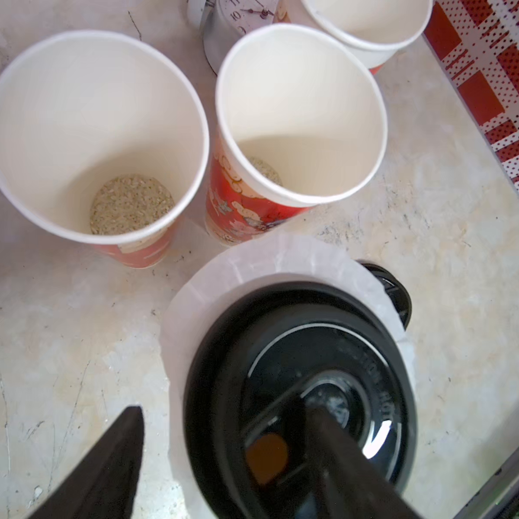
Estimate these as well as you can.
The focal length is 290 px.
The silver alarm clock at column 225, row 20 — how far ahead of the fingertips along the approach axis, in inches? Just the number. 11.4
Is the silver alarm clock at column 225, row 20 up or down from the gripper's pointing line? up
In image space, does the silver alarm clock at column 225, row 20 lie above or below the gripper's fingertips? above
